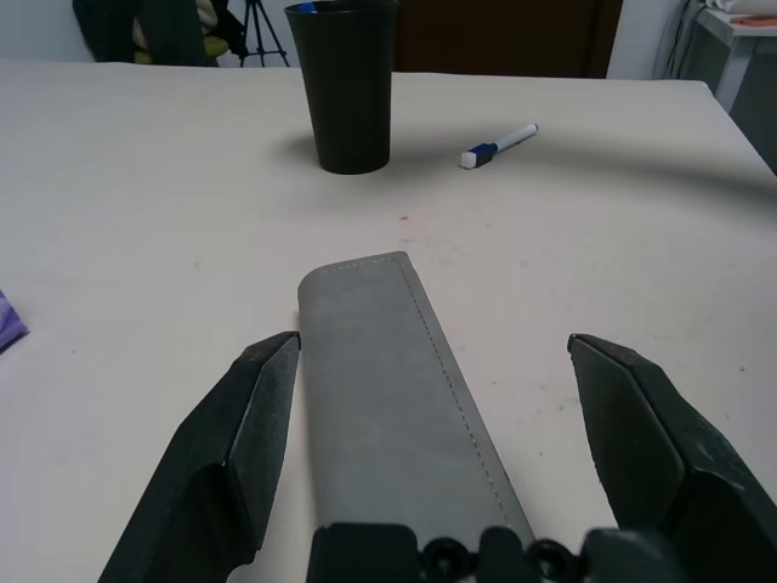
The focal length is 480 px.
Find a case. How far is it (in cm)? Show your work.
Position in the image: (389, 388)
Edges: (312, 455), (467, 387)
Size in the image = sqrt((467 - 312)^2 + (455 - 387)^2) = 169 px
Physical size: about 5.6 cm
Depth = focal length * physical size / size in the image = 480 * 5.6 / 169 = 15.9 cm
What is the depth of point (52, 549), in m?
0.152
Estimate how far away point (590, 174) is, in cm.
36.4
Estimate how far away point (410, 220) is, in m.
0.318
